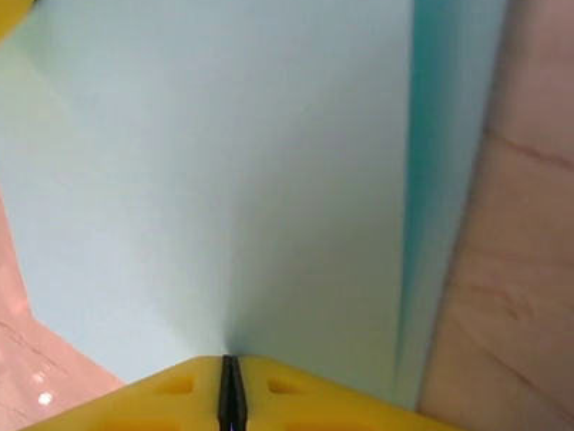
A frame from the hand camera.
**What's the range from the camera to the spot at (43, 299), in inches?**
5.1 in

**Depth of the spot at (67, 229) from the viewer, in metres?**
0.107 m

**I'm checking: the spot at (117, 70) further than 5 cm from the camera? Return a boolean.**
true

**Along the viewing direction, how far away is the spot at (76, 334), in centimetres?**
12.6 cm

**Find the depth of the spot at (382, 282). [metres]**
0.069 m

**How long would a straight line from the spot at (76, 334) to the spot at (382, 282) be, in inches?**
3.3 in

